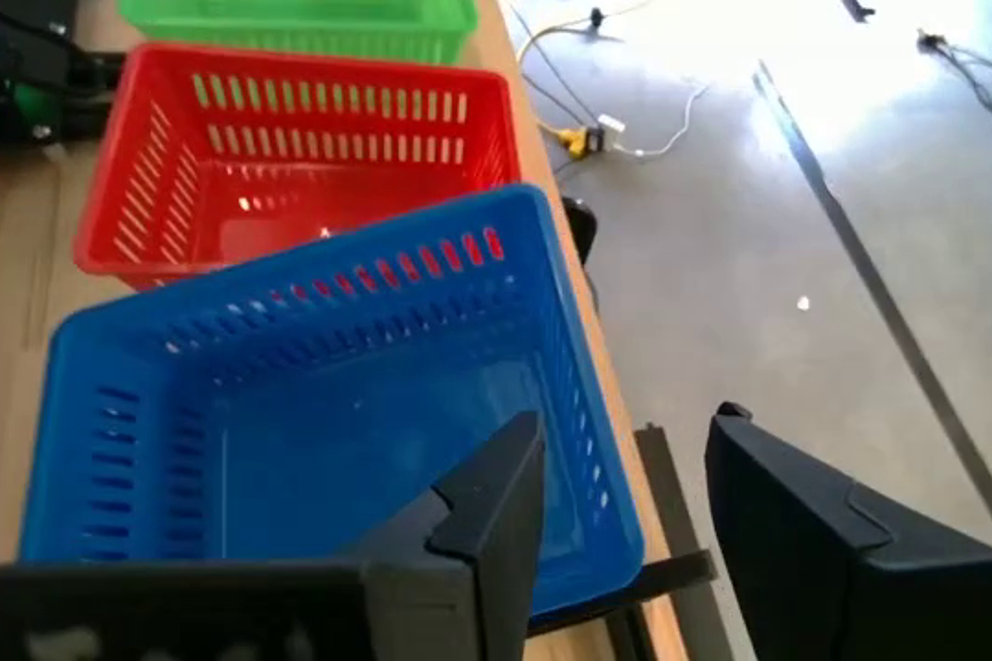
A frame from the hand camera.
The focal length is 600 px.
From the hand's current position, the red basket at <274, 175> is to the left.
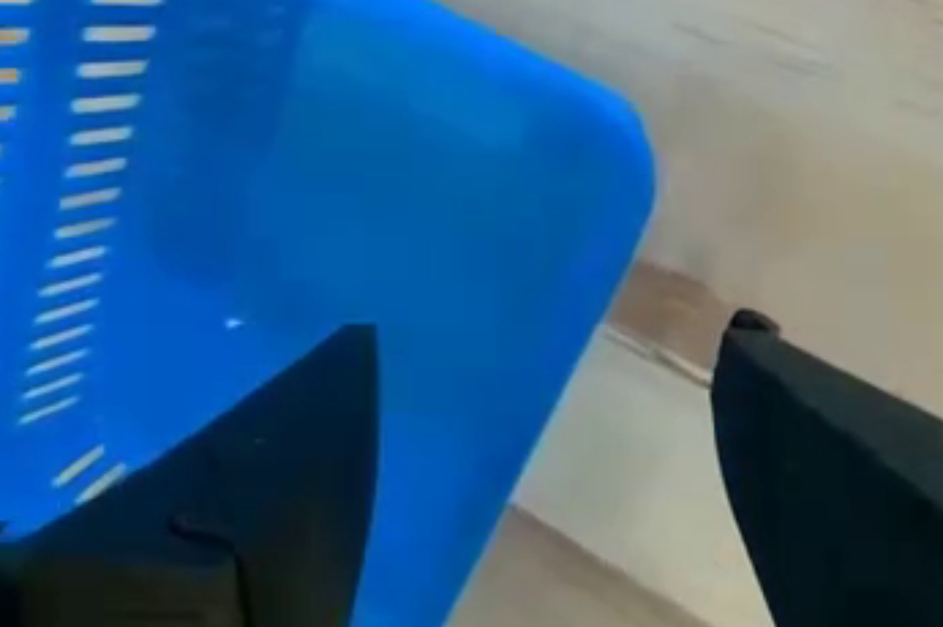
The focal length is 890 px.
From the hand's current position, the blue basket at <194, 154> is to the left.
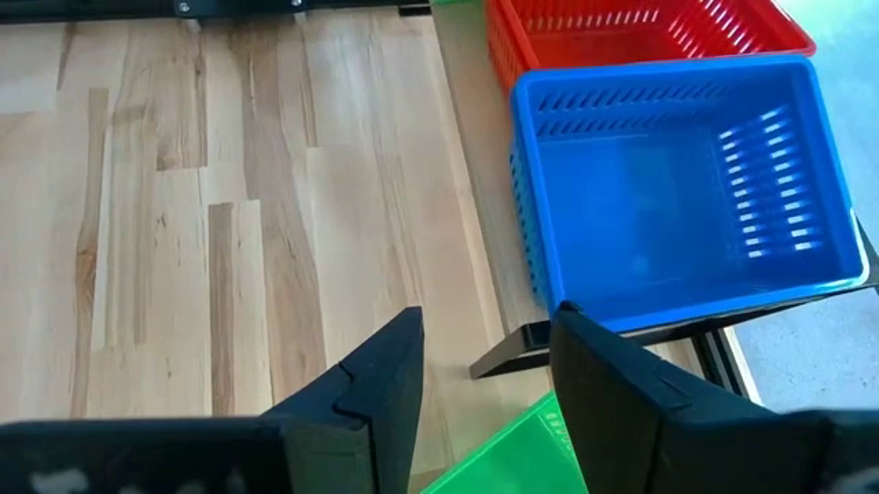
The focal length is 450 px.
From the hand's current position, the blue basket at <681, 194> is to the right.
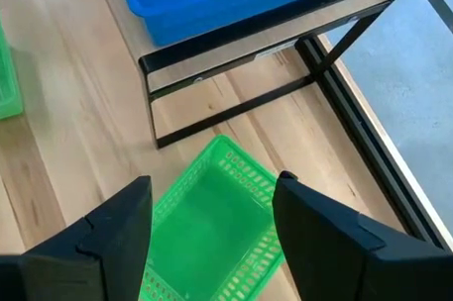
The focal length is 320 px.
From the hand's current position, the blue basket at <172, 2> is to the left.
